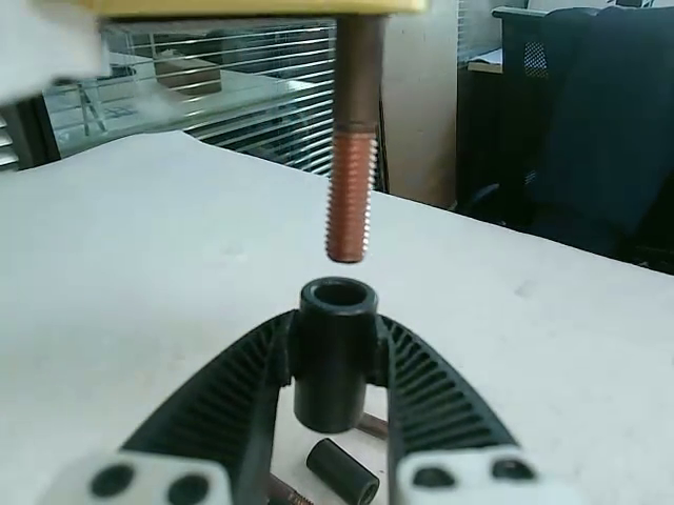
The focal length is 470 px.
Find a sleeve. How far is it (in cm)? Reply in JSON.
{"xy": [334, 358], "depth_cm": 12.2}
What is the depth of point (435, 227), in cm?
54.3
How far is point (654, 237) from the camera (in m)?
0.665
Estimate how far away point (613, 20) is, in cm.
53.1
